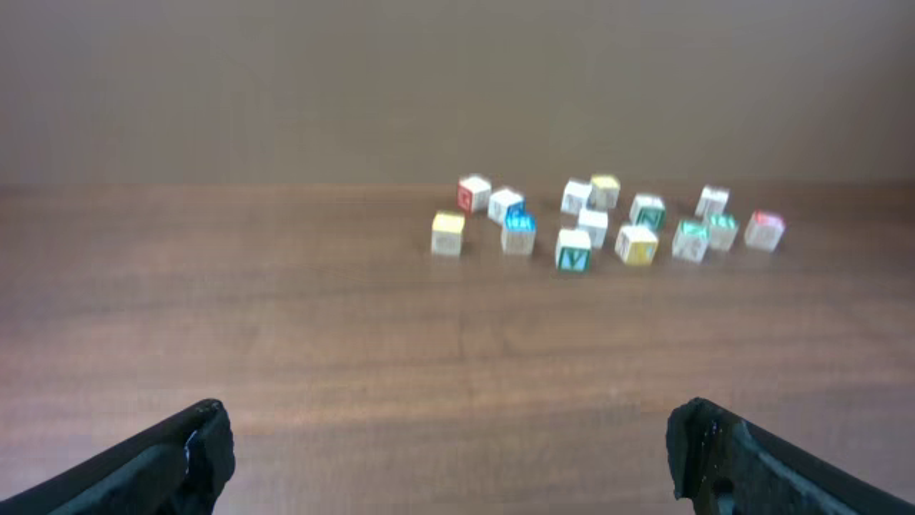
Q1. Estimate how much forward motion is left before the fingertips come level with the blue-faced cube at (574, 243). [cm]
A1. 34.9 cm

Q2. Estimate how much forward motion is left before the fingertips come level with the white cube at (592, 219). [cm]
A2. 40.1 cm

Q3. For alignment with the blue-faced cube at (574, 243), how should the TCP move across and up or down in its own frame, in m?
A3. right: 0.115 m, then down: 0.118 m

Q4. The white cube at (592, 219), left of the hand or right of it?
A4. right

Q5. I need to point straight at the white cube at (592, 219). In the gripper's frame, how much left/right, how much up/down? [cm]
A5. right: 14.6 cm, then down: 11.2 cm

